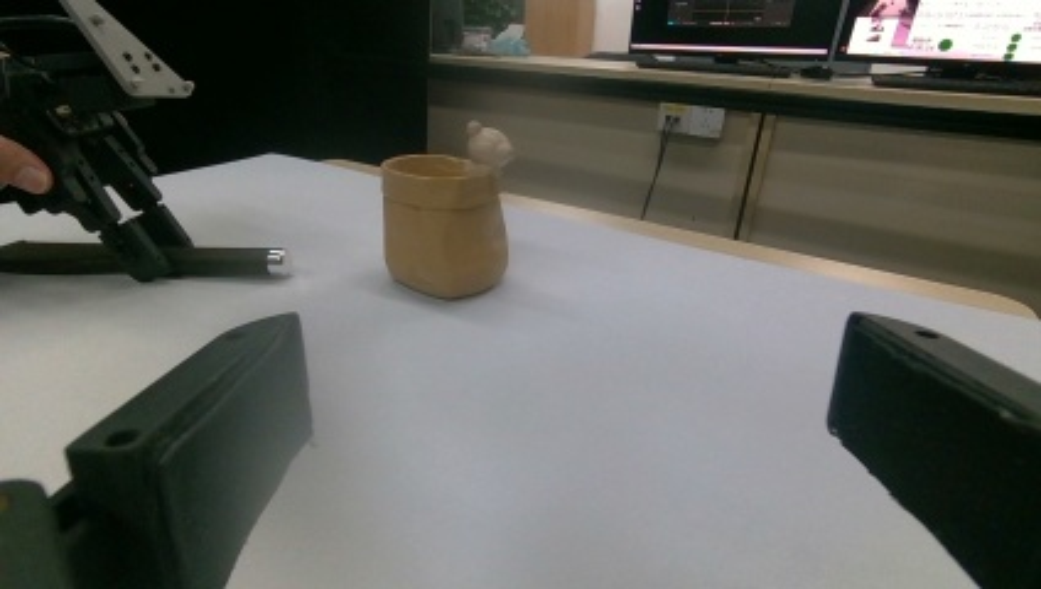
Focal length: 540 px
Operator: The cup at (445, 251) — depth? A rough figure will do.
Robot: Depth: 33 cm.
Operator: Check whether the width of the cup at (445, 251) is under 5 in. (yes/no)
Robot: yes
